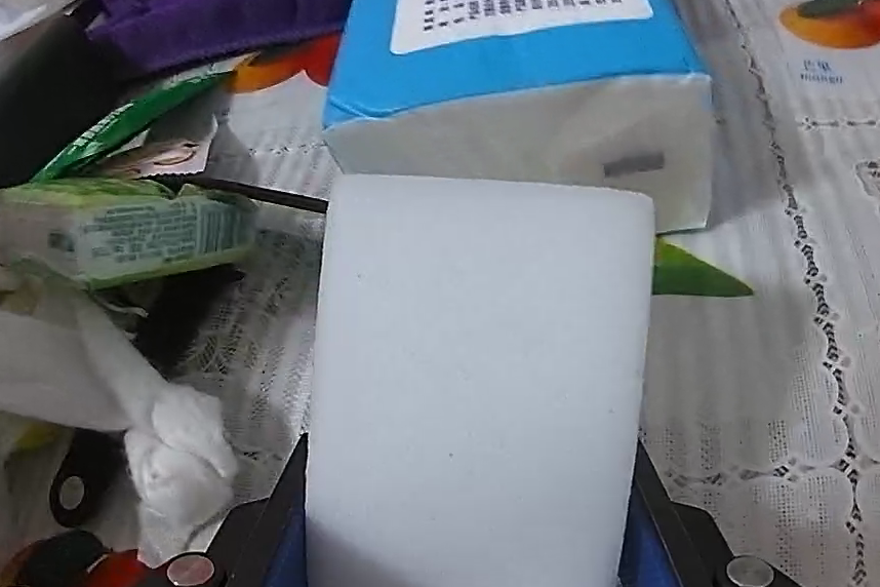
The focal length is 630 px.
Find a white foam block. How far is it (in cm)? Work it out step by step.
Pixel: (483, 315)
Edge pixels: (310, 416), (635, 445)
Span in pixels = √((635 − 310)² + (445 − 416)²) = 326 px
Real span ≈ 4.9 cm
Depth = focal length × real span ÷ span in pixels = 630 × 4.9 ÷ 326 = 9.5 cm
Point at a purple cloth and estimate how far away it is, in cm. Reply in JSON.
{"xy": [232, 4], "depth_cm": 26.5}
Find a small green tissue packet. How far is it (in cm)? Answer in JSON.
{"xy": [84, 232], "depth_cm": 13.2}
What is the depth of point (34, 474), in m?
0.156
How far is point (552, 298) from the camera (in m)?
0.091
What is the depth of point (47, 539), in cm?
14.7
